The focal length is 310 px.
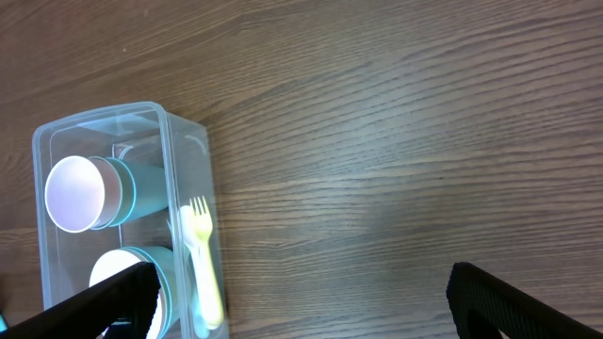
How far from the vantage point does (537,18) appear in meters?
0.30

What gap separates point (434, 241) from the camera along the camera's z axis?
0.32 meters

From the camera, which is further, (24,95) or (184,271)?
(24,95)

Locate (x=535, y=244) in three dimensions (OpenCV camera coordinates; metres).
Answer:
(0.234, 0.075, 0.299)

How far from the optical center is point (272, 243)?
0.38m

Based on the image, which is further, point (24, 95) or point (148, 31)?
point (24, 95)

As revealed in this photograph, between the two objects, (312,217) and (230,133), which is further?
(230,133)

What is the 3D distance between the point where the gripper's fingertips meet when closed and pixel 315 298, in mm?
290

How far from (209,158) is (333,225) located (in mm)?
180

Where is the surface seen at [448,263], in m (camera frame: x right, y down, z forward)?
(0.158, 0.100, 0.320)

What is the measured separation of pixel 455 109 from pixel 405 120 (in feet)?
0.17

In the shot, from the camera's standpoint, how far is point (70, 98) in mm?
471

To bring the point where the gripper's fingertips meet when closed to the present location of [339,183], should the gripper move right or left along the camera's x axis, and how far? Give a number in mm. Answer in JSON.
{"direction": "right", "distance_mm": 47}

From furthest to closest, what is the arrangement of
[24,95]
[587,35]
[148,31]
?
[24,95], [148,31], [587,35]

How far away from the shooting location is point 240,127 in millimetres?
389

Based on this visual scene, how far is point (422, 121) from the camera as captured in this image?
0.33 metres

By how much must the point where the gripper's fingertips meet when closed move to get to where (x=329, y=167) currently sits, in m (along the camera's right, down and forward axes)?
(0.036, -0.036, 0.262)

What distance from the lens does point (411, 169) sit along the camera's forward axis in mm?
332

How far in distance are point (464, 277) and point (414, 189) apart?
0.844 feet

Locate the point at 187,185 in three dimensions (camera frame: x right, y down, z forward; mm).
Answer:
(-123, 19, 338)

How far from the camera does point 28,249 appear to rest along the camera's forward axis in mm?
489

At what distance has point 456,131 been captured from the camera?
1.051ft

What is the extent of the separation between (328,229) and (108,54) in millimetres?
409

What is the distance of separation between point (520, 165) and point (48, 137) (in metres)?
0.52

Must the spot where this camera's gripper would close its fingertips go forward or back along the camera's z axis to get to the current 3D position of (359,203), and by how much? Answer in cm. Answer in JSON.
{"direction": "forward", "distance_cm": 25.2}

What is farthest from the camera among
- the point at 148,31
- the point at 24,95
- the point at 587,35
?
the point at 24,95

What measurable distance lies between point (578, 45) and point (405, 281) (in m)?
0.29
